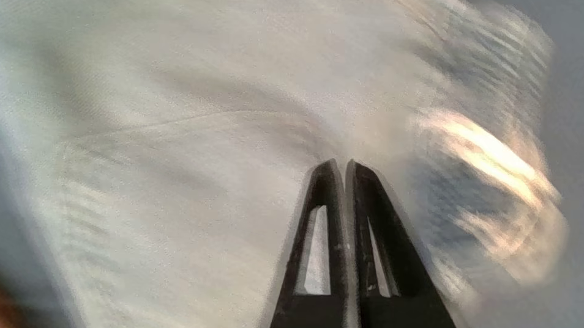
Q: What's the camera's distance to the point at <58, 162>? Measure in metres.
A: roughly 0.222 metres
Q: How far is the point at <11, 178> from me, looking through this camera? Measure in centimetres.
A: roughly 22.7 centimetres
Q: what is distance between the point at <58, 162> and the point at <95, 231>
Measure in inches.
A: roughly 1.7 inches
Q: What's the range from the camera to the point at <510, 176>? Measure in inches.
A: roughly 8.4 inches
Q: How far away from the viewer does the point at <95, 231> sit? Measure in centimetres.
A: roughly 21.7 centimetres
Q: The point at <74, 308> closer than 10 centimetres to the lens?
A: no
